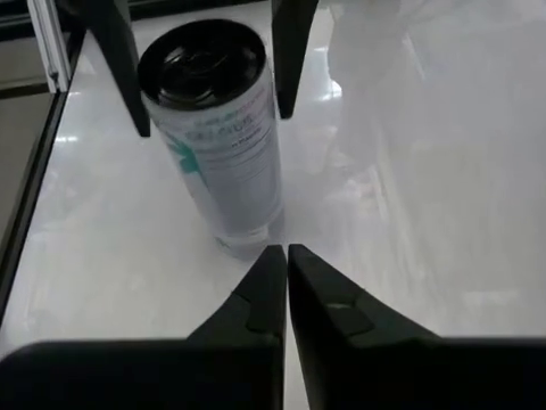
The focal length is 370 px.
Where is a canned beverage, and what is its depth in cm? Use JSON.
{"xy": [206, 81], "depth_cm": 15.3}
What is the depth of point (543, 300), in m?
0.24
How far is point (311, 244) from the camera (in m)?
0.28
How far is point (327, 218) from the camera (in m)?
0.29
